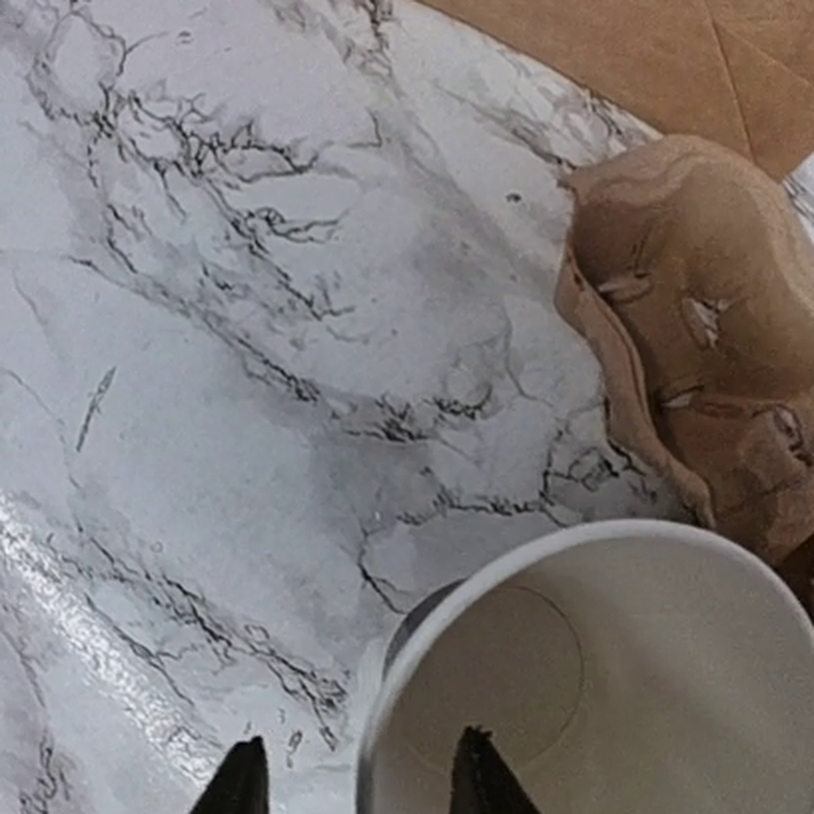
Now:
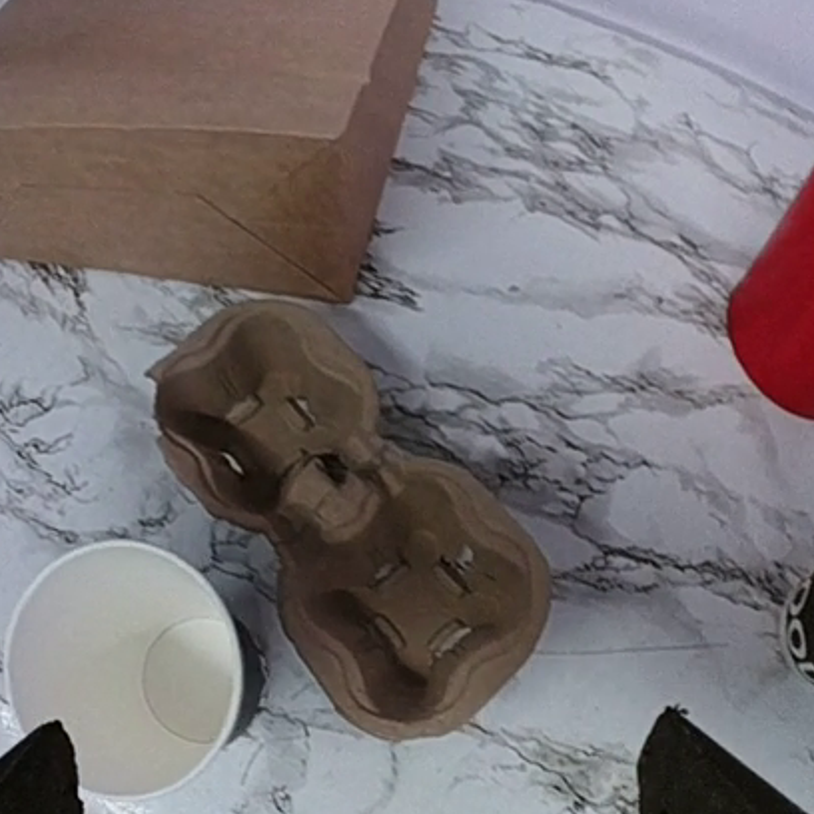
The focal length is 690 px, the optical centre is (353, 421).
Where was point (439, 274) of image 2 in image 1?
out of view
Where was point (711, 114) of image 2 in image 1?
out of view
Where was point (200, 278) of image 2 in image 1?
[580, 73]
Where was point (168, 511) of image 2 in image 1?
[486, 399]
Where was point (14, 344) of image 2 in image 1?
[256, 56]
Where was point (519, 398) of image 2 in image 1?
out of view
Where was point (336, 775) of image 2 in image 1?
out of view
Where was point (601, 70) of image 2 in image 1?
out of view
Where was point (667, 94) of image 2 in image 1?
out of view
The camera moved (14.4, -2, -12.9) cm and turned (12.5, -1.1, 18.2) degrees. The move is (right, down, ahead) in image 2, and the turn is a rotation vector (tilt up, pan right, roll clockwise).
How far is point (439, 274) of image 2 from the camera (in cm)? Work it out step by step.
In image 1: out of view, so can't triangulate
Depth ≈ 38.5 cm
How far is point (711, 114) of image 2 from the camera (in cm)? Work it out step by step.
In image 1: out of view, so can't triangulate
Depth ≈ 42.7 cm
